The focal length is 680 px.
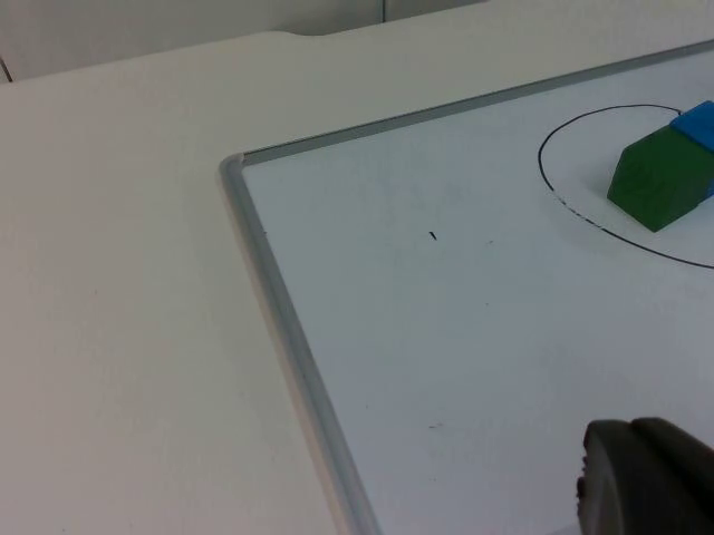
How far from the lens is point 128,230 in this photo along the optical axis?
21.20 inches

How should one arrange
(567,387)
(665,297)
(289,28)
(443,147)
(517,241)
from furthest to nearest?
(289,28) > (443,147) > (517,241) > (665,297) > (567,387)

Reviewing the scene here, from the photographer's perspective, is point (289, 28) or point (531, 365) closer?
point (531, 365)

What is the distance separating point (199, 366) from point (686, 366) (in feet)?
1.044

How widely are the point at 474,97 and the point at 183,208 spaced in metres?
0.290

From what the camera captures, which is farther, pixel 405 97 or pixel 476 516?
pixel 405 97

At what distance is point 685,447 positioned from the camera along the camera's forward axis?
106 millimetres

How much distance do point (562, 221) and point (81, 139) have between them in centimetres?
42.1

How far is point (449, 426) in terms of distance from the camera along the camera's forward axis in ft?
1.381

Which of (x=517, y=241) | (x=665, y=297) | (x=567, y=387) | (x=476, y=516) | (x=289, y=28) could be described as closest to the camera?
(x=476, y=516)

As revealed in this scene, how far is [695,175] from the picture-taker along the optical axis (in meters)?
0.497

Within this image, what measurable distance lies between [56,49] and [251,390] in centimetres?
45.6

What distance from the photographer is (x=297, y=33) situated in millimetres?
769

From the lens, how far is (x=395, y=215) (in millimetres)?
545

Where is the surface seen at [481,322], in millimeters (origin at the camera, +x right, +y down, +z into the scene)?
(83, 30, 473)

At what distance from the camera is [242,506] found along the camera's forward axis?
1.280 feet

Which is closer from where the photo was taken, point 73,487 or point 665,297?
point 73,487

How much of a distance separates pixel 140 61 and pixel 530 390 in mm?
513

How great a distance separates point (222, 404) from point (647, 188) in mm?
342

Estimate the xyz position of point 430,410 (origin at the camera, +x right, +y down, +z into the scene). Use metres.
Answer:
(0.043, 0.082, 0.429)

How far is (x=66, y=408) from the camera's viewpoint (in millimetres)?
434

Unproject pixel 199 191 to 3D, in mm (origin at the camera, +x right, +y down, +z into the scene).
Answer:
(-135, -73, 568)

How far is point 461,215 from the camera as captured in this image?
0.543 meters
